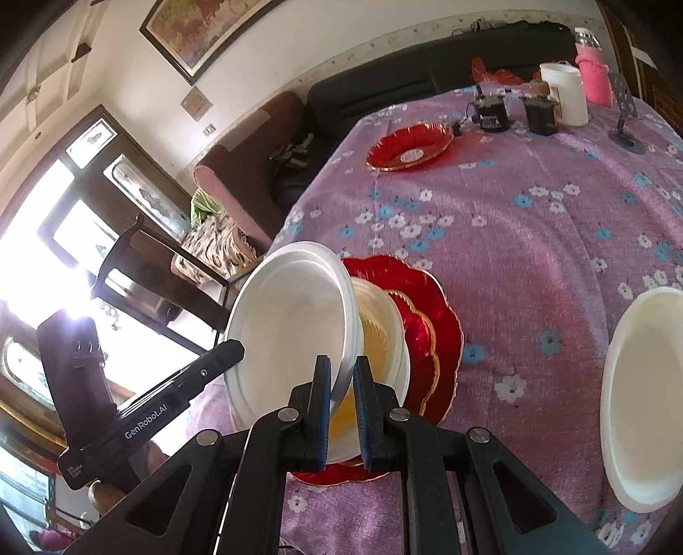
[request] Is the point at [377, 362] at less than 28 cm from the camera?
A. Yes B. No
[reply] A. Yes
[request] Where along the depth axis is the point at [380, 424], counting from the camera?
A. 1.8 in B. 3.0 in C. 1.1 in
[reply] B. 3.0 in
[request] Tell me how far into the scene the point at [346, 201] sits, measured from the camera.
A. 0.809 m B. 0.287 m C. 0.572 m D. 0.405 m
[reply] D. 0.405 m
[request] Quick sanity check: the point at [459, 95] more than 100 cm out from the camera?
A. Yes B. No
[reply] B. No
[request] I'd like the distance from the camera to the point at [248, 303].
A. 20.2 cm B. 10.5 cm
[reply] A. 20.2 cm
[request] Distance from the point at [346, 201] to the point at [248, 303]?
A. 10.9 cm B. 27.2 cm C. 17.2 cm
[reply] B. 27.2 cm
